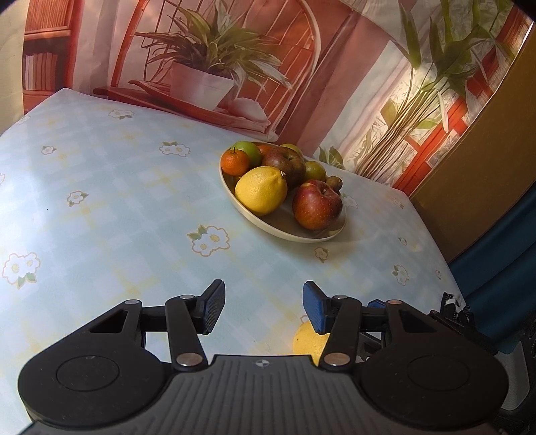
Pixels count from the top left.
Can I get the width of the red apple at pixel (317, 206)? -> Approx. 6.0 centimeters.
